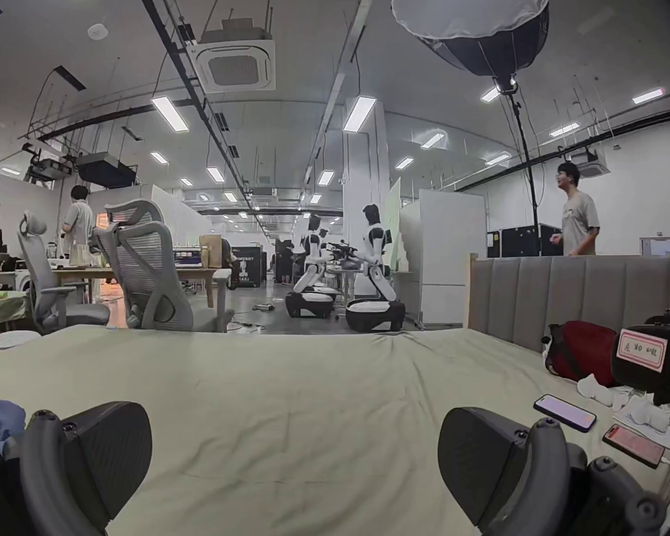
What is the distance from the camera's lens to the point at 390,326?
3018mm

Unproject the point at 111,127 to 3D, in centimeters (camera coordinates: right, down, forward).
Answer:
(-546.5, -376.5, 438.9)

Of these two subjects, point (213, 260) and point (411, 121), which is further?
point (411, 121)

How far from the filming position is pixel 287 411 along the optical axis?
0.47m

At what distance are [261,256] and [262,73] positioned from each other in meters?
4.94

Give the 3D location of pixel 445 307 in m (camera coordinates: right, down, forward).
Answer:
(1.423, 0.477, 3.179)

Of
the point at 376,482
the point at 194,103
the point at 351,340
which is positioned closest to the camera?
the point at 376,482

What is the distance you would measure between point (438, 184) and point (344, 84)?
4.34 m

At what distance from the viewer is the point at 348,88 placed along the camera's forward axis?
5.03m

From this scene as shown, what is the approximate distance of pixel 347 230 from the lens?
19.255 ft

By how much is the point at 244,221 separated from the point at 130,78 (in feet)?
15.88

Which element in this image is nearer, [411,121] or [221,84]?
[221,84]

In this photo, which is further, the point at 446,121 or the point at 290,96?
the point at 446,121

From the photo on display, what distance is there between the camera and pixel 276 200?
24.532 ft

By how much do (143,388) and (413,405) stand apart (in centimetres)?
61.7

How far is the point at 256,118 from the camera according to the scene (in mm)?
5907

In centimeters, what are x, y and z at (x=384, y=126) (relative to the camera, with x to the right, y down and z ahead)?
(132.3, -350.7, 596.2)

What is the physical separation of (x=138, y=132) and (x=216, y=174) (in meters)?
2.56

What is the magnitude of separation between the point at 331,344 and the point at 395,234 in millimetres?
3076

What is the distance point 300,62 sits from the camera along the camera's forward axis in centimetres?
406.7

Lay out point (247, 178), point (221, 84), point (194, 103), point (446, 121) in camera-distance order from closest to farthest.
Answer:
point (221, 84) → point (194, 103) → point (446, 121) → point (247, 178)

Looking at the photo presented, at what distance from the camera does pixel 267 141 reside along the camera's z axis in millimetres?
6677

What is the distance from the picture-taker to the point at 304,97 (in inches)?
208.32
